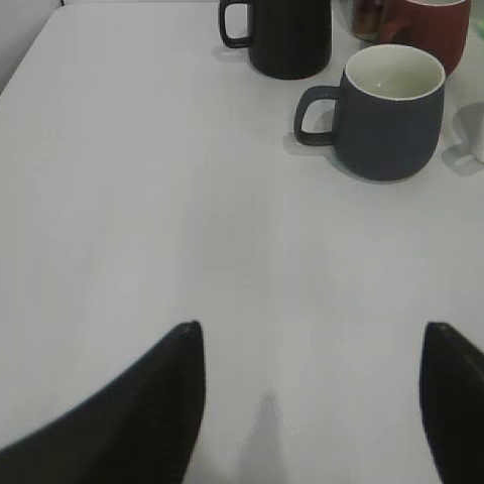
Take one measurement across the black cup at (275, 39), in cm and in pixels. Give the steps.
Real size: about 11.3 cm
Opposite edges: (222, 39), (331, 39)
Apparent size = 331 - 222 = 109 px
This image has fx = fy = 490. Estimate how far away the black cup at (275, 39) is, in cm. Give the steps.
Depth = focal length * real size / apparent size = 490 * 11.3 / 109 = 50.8 cm
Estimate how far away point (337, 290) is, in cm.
34.2
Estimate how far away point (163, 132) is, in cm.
46.1
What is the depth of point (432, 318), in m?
0.33
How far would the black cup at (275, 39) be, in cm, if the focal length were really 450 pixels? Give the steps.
Depth = focal length * real size / apparent size = 450 * 11.3 / 109 = 46.7 cm
